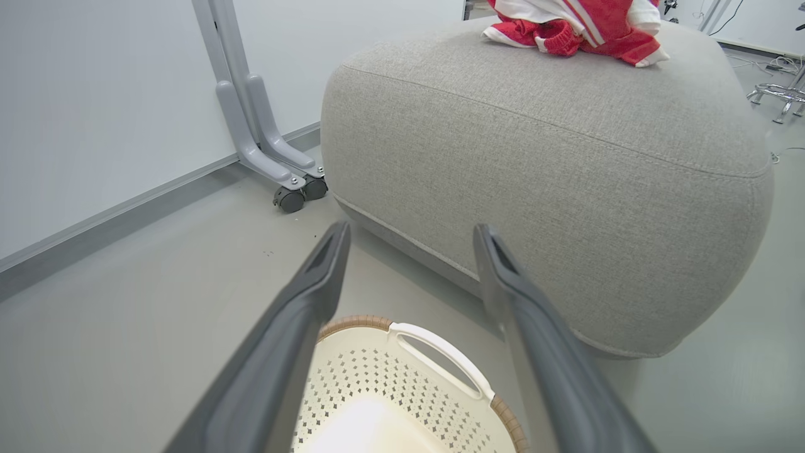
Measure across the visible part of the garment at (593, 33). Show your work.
Actual span ≈ 19.7 cm
Opposite edges: (483, 33), (655, 33)
Span in pixels = 655 - 483 = 172 px
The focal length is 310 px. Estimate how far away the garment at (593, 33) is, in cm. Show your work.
Depth = focal length * actual span / span in pixels = 310 * 19.7 / 172 = 35.5 cm
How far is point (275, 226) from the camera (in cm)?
63.1
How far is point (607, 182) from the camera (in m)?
0.269
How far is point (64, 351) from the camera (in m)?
0.415
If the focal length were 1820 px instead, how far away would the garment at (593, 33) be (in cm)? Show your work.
Depth = focal length * actual span / span in pixels = 1820 * 19.7 / 172 = 208.5 cm
